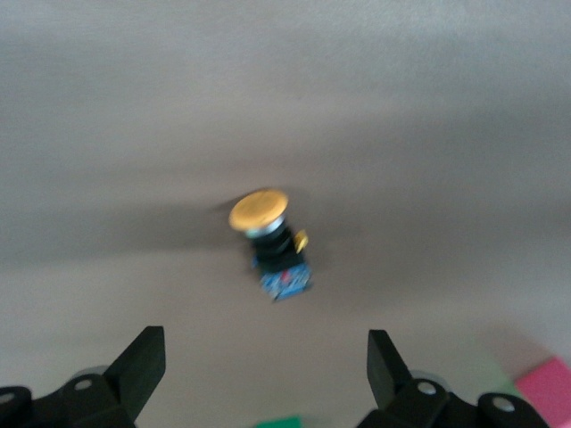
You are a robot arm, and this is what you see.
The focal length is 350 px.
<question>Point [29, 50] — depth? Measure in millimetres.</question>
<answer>Approximately 187 mm.</answer>
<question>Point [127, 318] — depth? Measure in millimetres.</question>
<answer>Approximately 281 mm.</answer>
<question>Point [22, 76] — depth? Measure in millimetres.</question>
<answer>Approximately 192 mm.</answer>
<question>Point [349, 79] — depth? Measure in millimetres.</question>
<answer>Approximately 221 mm.</answer>
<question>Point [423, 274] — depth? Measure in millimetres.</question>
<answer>Approximately 308 mm.</answer>
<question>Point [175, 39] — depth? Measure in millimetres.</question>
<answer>Approximately 195 mm.</answer>
